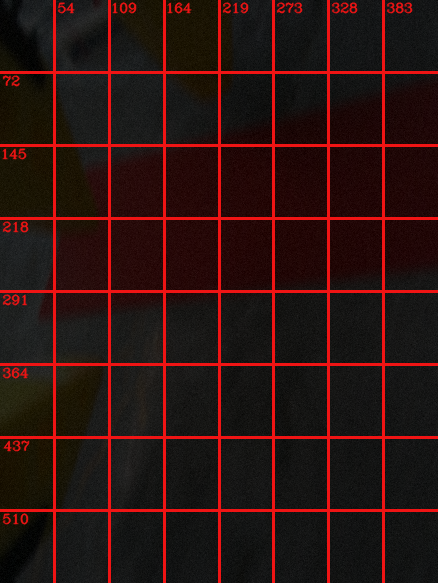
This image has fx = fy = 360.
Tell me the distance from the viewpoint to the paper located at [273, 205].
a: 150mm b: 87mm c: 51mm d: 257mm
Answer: a
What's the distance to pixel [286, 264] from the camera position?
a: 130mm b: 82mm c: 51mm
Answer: a
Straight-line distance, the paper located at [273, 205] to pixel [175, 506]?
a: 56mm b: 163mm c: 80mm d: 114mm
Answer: d
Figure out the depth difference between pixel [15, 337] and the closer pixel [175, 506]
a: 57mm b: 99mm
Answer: a
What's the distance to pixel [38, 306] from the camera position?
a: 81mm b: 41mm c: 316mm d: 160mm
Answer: d
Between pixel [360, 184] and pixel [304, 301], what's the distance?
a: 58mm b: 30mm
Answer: a
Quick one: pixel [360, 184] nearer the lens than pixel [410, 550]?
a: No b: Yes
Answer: a
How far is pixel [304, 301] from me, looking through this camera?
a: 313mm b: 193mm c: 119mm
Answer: c
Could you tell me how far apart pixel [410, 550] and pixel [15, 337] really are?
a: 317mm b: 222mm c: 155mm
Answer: c
